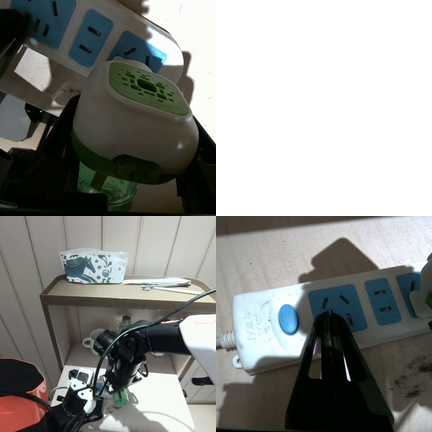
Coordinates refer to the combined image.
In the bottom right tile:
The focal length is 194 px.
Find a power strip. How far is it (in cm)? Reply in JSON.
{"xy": [263, 326], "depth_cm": 13.7}
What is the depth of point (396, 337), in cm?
14.2
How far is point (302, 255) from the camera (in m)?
0.190
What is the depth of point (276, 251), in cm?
19.0
